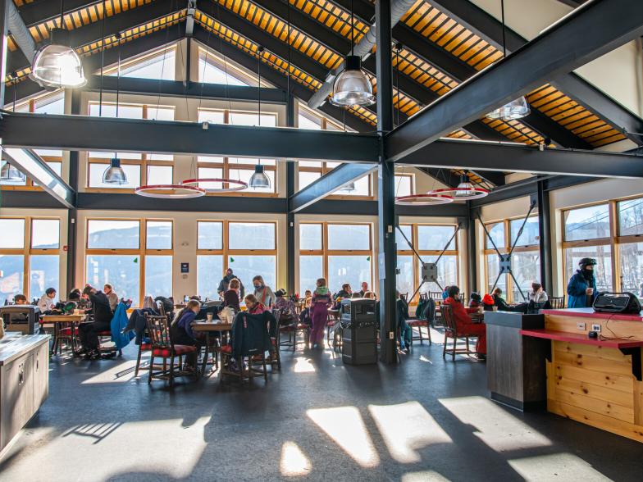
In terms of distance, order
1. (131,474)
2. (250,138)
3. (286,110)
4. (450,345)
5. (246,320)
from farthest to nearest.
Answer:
(286,110)
(450,345)
(250,138)
(246,320)
(131,474)

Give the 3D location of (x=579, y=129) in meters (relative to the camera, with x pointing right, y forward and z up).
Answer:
(5.72, 11.04, 2.48)

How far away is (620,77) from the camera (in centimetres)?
939

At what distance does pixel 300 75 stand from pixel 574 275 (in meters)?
9.38

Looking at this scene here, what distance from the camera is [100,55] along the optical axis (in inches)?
538

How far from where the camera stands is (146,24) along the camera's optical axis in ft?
40.7

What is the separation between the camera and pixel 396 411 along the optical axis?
496 cm

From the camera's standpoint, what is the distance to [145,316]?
670 cm

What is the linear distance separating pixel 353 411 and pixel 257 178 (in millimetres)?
6694

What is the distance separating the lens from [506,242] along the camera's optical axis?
555 inches

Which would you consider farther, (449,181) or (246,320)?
(449,181)

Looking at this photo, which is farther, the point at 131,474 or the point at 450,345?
the point at 450,345

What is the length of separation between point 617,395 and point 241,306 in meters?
6.82

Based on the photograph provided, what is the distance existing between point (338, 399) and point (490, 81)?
3739mm

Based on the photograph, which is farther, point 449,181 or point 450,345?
point 449,181

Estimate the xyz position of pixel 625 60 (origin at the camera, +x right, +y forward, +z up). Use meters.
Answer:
(5.80, 9.49, 3.45)

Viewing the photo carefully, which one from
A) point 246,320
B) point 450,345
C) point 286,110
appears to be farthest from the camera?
point 286,110

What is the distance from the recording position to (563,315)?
15.3 ft

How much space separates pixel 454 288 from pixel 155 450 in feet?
18.0

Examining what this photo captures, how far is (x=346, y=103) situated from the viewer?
5.81m

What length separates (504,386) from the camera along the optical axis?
5.11 metres

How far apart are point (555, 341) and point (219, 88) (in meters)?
11.9

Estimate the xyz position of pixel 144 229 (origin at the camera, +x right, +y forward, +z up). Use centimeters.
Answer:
(-480, 1376, 30)
